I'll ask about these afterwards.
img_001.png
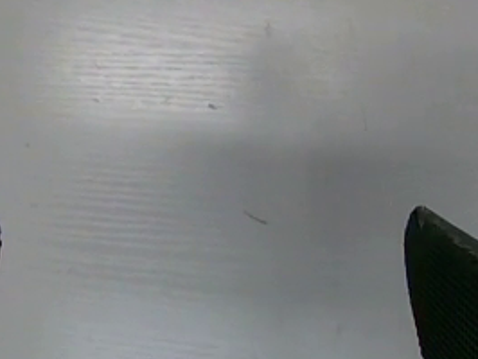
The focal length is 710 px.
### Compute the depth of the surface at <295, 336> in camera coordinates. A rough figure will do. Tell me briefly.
It's 14 in away.

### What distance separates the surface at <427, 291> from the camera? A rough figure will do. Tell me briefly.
Maybe 5 in.

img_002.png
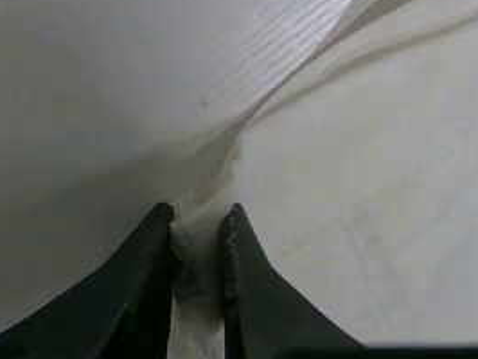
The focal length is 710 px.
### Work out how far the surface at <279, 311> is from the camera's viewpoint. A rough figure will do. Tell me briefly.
Estimated at 4 in.

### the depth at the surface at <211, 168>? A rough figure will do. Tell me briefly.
The camera is 6 in from the surface at <211, 168>.

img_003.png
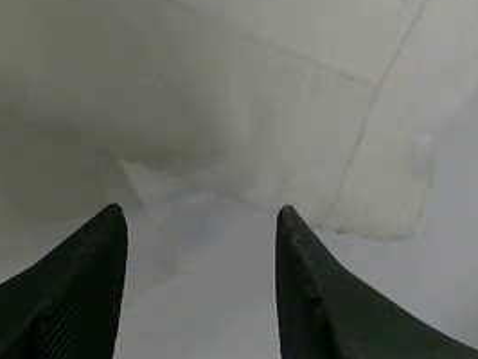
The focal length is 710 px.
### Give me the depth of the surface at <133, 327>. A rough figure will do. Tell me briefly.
8 in from the camera.

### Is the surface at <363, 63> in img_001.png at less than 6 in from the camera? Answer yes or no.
No.

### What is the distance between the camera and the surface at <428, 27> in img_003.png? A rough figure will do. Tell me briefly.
I'd say 7 in.

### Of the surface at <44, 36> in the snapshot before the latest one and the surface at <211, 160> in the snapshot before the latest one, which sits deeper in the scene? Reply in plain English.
Farther: the surface at <211, 160> in the snapshot before the latest one

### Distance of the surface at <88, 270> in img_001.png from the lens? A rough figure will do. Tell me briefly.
Its depth is about 14 in.

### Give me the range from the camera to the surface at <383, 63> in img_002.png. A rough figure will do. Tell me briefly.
That's 6 in.

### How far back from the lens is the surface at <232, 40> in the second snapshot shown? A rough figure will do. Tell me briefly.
6 in or so.

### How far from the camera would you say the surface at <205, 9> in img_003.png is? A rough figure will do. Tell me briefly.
Around 6 in.

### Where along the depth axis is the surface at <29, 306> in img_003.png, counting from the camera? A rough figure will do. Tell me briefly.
Estimated at 4 in.

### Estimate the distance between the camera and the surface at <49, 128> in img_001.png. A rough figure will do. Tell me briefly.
Estimated at 13 in.

